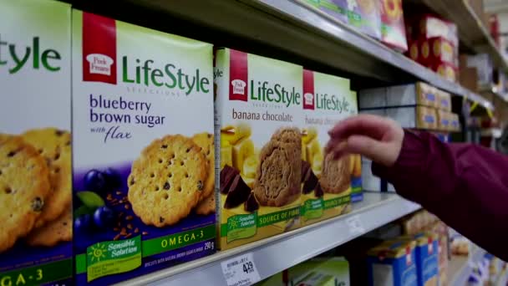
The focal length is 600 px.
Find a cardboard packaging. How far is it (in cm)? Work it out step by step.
Pixel: (139, 150)
Edge pixels: (134, 25), (142, 273)
Apparent size = √((142 − 134)² + (273 − 25)²) = 248 px
Physical size ≈ 19.5 cm
Depth = focal length × physical size ÷ apparent size = 600 × 19.5 ÷ 248 = 47.2 cm
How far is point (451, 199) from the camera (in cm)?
63.4
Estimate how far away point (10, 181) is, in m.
0.41
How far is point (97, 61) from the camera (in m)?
0.45
